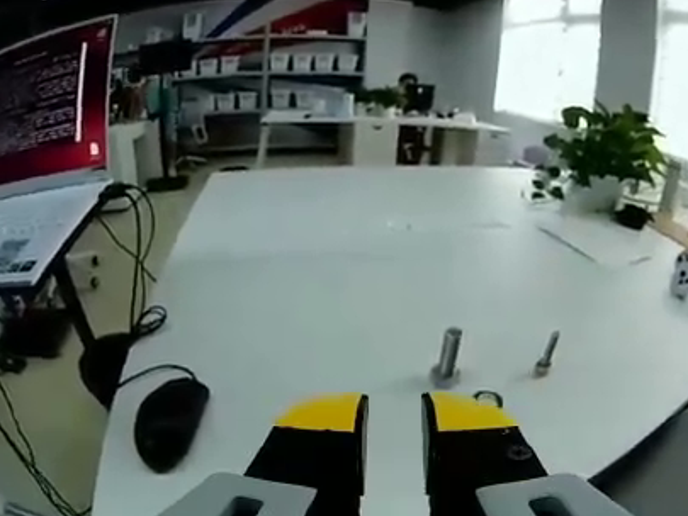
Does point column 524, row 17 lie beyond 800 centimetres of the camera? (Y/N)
N.

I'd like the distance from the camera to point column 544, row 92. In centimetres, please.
Around 314.8 centimetres.

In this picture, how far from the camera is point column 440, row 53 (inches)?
Point column 440, row 53 sits about 213.0 inches away.

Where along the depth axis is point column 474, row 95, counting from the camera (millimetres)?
4680 millimetres.

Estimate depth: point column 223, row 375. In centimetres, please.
Its depth is about 38.1 centimetres.

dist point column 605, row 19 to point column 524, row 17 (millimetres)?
Straight line: 1592 millimetres.

